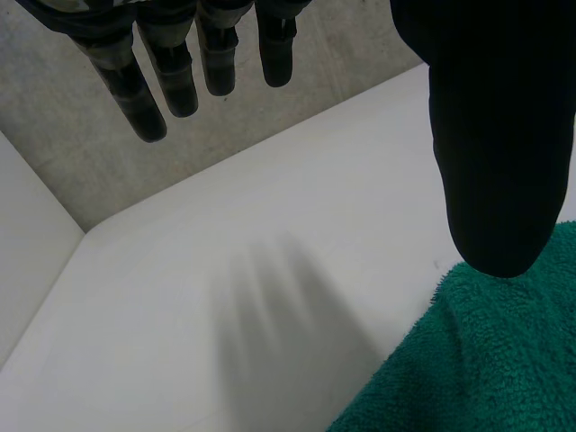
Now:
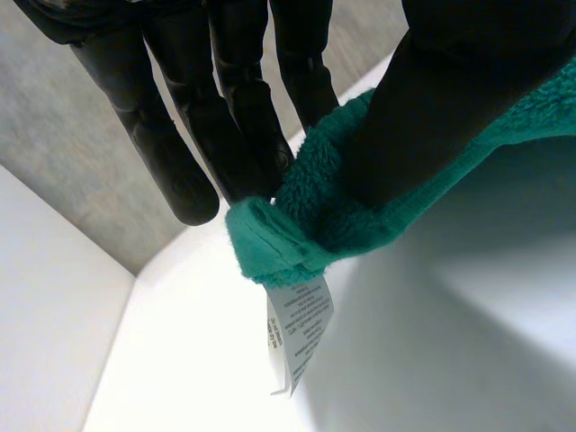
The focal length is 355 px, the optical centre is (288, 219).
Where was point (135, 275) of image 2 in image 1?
[84, 232]
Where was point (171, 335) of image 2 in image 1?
[105, 301]
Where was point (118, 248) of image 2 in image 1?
[73, 202]
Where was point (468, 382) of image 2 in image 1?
[319, 397]
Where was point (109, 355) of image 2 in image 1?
[41, 304]
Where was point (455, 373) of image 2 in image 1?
[314, 388]
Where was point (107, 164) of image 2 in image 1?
[81, 119]
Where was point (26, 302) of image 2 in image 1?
out of view
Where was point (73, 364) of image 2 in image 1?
[2, 307]
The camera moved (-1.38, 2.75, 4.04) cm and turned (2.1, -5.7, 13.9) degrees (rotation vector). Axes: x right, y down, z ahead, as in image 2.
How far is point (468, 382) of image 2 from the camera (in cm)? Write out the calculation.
Same point in image 1: (319, 397)
Lens distortion: small
With the camera's turn undone = (319, 397) rotated by (-2.1, 5.7, -13.9) degrees = (401, 400)
Parallax in x = 401 - 468 = -67 px
Pixels from centre = 401 - 288 = 113 px
Depth = (focal length · move right - pixels from centre · move ahead) / parallax = (355 · (-1.38) - 113 · 4.04) / (-67) = (-489.9 - 456.52) / (-67) = -946.42 / (-67) = 14.1 cm
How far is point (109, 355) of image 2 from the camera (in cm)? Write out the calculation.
Same point in image 1: (41, 304)
Lens distortion: small
With the camera's turn undone = (41, 304) rotated by (-2.1, 5.7, -13.9) degrees = (115, 363)
Parallax in y = 363 - 355 = 8 px, too small to triangulate
Depth ≈ 44.7 cm
